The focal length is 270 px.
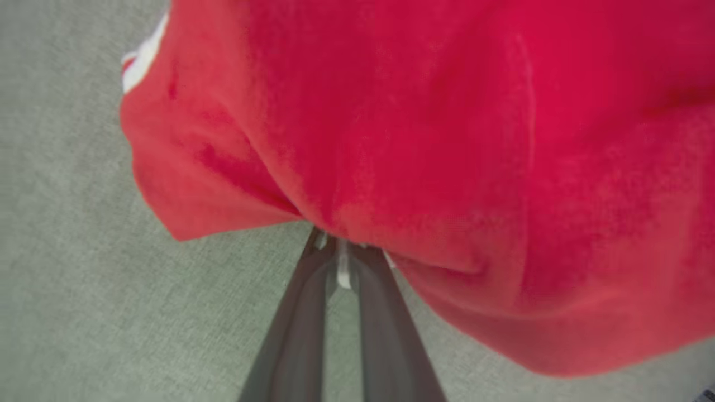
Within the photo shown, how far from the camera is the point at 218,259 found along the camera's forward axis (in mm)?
98

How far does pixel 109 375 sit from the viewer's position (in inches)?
4.49

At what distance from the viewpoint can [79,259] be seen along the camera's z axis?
9.9 centimetres

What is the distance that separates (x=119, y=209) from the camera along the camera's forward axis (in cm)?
9.5

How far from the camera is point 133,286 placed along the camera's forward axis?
101 mm

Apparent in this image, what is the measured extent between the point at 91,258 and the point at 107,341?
3.9 cm

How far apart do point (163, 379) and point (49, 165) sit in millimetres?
97

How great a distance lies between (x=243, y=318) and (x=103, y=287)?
56 millimetres

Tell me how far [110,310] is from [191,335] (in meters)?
0.034

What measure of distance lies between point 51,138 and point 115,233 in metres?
0.039

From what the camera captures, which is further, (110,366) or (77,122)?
(110,366)

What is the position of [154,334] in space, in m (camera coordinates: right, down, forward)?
(-0.081, 0.058, 0.106)

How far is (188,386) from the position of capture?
0.371ft

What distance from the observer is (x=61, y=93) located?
0.089 metres

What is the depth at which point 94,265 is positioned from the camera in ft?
0.326

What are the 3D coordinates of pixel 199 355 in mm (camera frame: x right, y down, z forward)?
(-63, 67, 108)

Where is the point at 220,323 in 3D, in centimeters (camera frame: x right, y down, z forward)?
(-5.2, 5.1, 10.3)

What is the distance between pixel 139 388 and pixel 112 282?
55 millimetres

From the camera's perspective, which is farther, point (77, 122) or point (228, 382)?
point (228, 382)

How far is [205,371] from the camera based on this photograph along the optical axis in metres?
0.110
